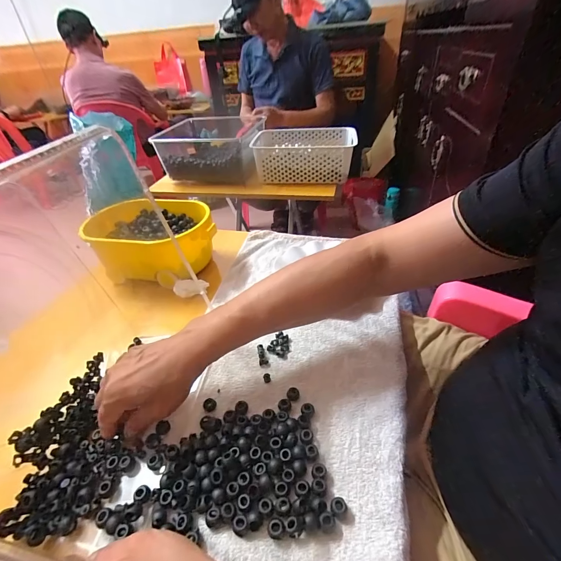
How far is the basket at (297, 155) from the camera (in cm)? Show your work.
Edges: (250, 143), (358, 143)
Real size ≈ 34.1 cm
Apparent size = 358 − 250 = 108 px
Focal length ≈ 310 px
Depth = focal length × real size / apparent size = 310 × 34.1 / 108 = 97.9 cm
